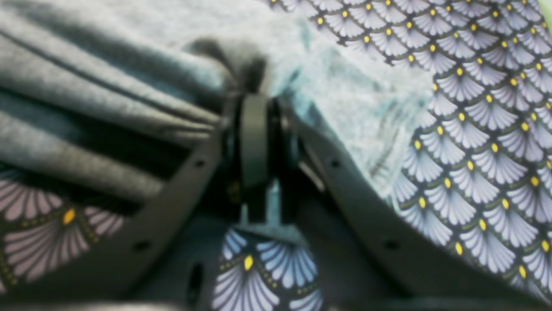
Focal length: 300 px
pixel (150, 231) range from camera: 62 millimeters
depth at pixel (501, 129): 222 millimeters
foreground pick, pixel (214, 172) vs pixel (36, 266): pixel (214, 172)
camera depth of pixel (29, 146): 119 millimeters
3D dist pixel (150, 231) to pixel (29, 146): 95 millimeters
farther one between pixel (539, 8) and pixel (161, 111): pixel (539, 8)
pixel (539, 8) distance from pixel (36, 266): 455 millimeters
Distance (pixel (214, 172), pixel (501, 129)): 230 millimeters
